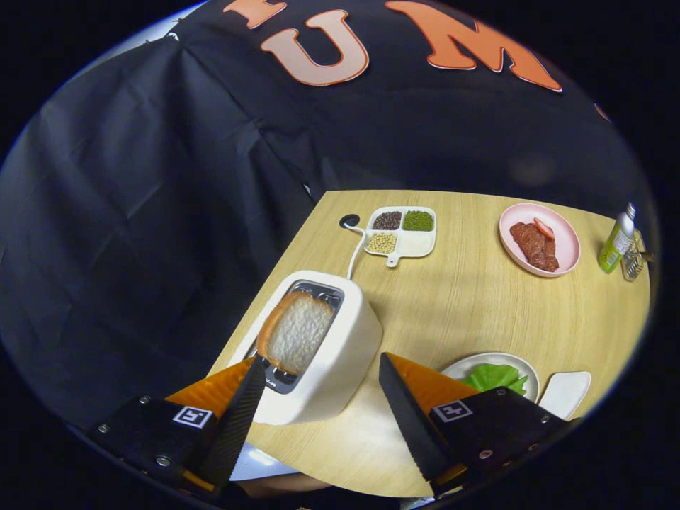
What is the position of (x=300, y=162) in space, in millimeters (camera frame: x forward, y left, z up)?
(885, 155, 441)

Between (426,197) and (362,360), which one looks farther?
(426,197)

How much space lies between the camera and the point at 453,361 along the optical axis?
298 millimetres

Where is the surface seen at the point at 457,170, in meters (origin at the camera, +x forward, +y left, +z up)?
(0.593, -0.356, 0.292)

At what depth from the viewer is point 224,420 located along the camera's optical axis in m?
0.060

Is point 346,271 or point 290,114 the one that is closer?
point 346,271

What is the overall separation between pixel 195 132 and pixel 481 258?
101.3 centimetres

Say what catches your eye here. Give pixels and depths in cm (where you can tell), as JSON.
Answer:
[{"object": "green-labelled plastic bottle", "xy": [616, 241]}, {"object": "white divided dish", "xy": [402, 234], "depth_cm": 50.3}, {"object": "pink round plate", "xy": [539, 239]}]

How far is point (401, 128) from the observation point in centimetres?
57.2

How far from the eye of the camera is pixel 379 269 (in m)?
0.480

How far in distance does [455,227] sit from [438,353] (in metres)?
0.318

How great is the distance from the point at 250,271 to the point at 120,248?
55.1 cm

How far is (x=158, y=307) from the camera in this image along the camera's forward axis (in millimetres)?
594

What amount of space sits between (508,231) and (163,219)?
0.978 metres

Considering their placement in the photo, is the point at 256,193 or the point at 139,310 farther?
the point at 256,193

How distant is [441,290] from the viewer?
1.301ft

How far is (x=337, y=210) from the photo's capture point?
0.683m

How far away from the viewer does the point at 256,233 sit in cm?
91.5
